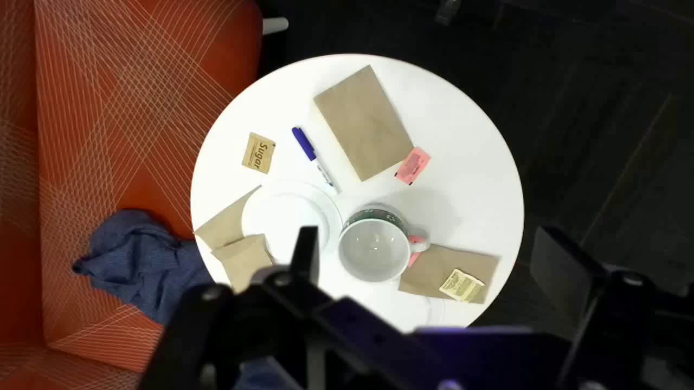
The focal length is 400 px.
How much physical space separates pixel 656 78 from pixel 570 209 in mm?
502

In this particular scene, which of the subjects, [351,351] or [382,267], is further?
[382,267]

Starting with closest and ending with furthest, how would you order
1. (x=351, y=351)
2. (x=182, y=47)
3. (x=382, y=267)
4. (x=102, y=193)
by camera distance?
(x=351, y=351) < (x=382, y=267) < (x=182, y=47) < (x=102, y=193)

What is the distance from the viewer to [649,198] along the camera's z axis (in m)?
1.42

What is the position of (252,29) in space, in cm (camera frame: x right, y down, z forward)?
(-23.6, -40.0, 95.2)

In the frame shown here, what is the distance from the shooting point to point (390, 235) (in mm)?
691

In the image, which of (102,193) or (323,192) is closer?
(323,192)

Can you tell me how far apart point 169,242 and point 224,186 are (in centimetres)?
40.9

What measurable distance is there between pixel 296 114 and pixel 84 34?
2.039 feet

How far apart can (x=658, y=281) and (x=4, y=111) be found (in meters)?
2.13

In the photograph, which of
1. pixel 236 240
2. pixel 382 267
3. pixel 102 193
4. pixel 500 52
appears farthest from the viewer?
pixel 500 52

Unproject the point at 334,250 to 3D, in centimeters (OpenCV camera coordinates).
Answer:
(-3.1, 10.1, 74.2)

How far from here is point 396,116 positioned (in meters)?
0.65

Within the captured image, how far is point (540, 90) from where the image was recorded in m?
1.34

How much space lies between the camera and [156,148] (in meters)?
0.99

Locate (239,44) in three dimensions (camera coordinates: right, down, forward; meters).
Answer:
(-0.261, -0.359, 0.936)

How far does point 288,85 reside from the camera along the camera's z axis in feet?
2.12

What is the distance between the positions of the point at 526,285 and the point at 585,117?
0.67 m

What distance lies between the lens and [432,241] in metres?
0.72

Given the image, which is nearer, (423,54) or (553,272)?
(553,272)

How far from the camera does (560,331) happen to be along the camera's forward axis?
63.30 inches

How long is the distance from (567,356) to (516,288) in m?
1.66

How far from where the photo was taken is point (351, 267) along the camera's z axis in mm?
674
